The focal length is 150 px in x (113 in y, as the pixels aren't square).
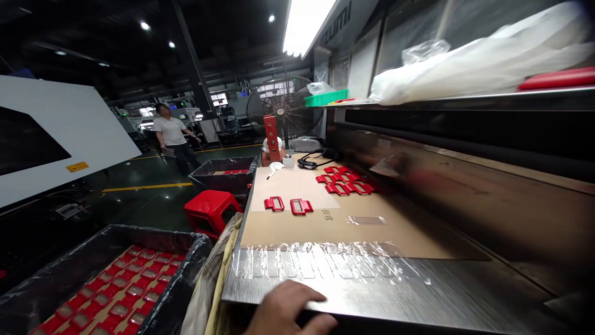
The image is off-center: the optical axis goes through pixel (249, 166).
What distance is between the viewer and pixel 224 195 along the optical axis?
1259mm

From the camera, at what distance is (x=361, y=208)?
0.50m

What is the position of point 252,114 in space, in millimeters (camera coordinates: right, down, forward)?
(82, -1937, 4137)

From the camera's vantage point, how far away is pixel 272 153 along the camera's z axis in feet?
3.02

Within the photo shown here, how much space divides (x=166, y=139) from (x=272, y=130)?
8.164 ft

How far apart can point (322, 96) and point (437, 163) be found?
2.008 feet

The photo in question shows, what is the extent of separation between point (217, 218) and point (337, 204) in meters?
0.85

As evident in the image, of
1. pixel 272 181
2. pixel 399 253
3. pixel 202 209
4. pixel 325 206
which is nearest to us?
pixel 399 253

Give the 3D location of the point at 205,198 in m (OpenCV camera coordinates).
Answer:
(-0.379, 0.372, 1.270)

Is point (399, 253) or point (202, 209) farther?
point (202, 209)

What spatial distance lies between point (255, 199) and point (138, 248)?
0.91 meters

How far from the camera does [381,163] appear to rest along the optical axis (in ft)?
1.73

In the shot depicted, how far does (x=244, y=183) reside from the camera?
125.7 centimetres

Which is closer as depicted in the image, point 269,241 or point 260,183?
point 269,241

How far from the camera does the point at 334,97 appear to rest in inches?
29.76

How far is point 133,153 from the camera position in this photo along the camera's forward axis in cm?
181.0

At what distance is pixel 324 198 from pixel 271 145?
19.16 inches

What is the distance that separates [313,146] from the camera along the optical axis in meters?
1.07

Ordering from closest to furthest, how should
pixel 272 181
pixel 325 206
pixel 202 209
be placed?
1. pixel 325 206
2. pixel 272 181
3. pixel 202 209

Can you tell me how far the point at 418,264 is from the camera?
1.048 ft

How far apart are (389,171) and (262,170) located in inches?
22.79

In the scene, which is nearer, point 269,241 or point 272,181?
point 269,241

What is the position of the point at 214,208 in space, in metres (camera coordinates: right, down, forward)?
(-0.258, 0.409, 1.070)
